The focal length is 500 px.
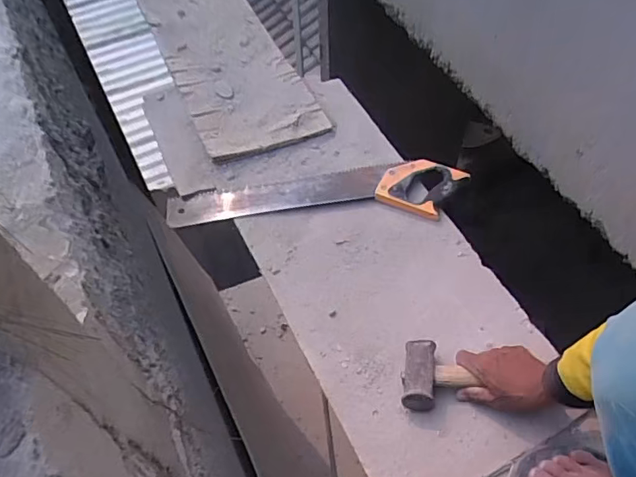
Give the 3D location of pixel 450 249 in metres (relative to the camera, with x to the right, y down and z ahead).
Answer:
(0.226, 0.018, 0.809)

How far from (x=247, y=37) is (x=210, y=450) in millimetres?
1183

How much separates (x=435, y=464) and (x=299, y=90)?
771 mm

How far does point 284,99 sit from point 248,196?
0.251 meters

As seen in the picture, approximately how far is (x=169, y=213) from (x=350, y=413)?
0.485 metres

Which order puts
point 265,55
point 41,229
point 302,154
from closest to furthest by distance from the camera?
point 41,229
point 302,154
point 265,55

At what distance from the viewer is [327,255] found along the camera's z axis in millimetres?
824

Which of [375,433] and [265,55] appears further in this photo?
[265,55]

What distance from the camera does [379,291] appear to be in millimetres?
778

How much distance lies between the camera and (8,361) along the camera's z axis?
0.337 meters

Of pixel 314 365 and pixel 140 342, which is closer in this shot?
pixel 314 365

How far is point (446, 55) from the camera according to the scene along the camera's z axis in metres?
1.436

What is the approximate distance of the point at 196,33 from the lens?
1.216 meters

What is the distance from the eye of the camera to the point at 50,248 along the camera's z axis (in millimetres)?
646

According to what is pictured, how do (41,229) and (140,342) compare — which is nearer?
(41,229)

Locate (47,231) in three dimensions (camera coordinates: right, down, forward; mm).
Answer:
(-318, -5, 668)

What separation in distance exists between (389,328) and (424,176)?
0.304 metres

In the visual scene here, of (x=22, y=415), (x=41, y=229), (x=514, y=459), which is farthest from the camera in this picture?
(x=41, y=229)

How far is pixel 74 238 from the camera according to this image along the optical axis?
697 mm

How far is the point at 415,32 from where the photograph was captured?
1500 millimetres

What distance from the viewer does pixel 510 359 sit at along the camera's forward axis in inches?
23.70

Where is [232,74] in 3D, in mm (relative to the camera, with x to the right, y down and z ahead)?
(-166, -339, 1119)

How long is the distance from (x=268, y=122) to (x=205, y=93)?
16.5cm
